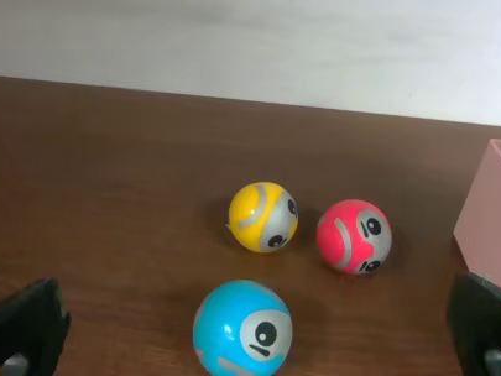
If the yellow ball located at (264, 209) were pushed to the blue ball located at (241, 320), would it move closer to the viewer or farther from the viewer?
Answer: Closer
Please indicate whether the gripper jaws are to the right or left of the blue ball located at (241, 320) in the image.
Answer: Right
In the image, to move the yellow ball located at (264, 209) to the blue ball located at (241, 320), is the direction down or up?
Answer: Down
